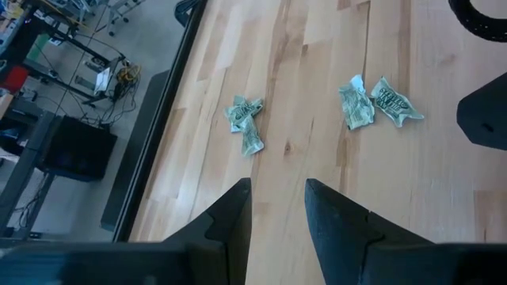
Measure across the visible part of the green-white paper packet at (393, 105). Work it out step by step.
True size ≈ 2.4 cm
Endpoints: (385, 114), (404, 96)
Size in pixels = √((404 − 385)² + (114 − 96)²) = 26 px
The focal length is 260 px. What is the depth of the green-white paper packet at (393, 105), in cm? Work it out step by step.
Depth = focal length × true size ÷ size in pixels = 260 × 2.4 ÷ 26 = 24.0 cm
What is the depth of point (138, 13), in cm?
345.0
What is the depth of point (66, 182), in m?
2.749
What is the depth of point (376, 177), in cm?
23.9
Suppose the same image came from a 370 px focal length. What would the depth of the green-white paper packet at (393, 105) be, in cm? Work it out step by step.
Depth = focal length × true size ÷ size in pixels = 370 × 2.4 ÷ 26 = 34.2 cm
